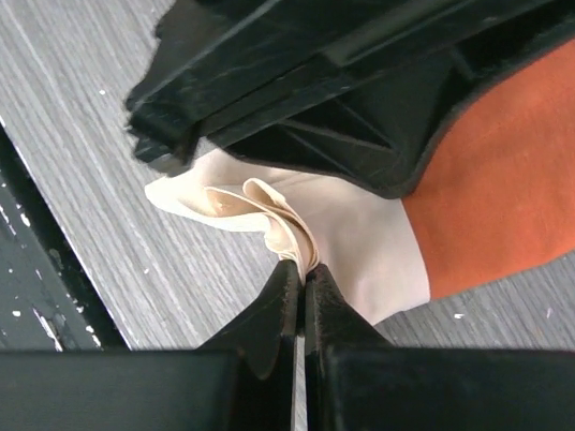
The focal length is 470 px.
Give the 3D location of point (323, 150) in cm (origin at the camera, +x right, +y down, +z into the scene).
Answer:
(1.1, -2.0, 14.1)

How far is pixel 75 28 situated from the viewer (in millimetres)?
195

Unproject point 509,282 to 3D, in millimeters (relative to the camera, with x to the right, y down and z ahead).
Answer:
(84, 25, 171)

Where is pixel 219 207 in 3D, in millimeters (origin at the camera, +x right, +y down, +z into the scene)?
(-22, -3, 156)

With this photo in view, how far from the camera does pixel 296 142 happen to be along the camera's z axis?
0.442 ft

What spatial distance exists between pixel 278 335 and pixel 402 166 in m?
0.08

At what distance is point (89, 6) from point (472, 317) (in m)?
0.20

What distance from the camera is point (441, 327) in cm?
17.7

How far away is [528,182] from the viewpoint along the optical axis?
0.16 meters

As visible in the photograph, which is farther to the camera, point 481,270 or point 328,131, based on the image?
point 481,270

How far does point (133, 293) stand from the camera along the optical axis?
19.9cm

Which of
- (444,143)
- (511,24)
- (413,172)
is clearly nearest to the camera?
(511,24)

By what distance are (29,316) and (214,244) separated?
0.09m

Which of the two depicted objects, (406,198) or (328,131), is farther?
(406,198)

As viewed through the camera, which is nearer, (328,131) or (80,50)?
(328,131)

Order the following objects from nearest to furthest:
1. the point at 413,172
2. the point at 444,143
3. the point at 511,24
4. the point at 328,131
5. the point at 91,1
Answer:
1. the point at 511,24
2. the point at 328,131
3. the point at 413,172
4. the point at 444,143
5. the point at 91,1

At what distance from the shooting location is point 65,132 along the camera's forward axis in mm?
199

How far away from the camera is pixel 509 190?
160 mm

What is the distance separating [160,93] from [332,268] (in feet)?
0.30

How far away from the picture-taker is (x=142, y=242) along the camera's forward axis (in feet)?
0.65

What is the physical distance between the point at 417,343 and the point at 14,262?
0.575ft

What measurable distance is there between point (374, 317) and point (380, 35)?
0.401 feet

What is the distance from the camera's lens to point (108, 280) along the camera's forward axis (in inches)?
7.92
